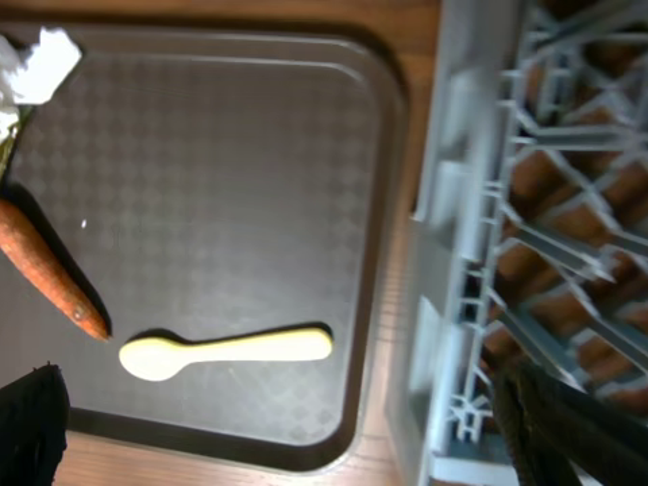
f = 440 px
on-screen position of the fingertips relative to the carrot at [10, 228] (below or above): Below
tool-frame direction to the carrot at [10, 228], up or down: Down
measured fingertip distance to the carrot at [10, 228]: 28 cm
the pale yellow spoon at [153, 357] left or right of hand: Left
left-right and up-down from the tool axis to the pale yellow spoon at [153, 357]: Left: 9 cm, down: 14 cm
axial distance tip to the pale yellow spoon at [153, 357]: 19 cm
